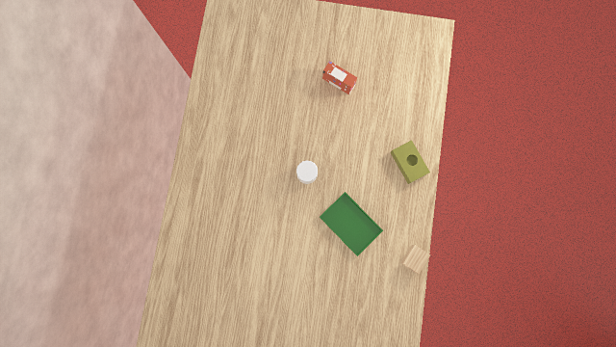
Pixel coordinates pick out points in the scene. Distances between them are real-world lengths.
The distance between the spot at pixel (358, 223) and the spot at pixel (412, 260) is 0.126 m.
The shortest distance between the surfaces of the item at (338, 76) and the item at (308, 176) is 0.170 m.
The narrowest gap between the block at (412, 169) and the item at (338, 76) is 0.150 m.
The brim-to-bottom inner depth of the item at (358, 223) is 0.008 m.
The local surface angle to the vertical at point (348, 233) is 90°.
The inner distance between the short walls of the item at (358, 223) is 0.103 m.
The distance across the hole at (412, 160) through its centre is 0.023 m.
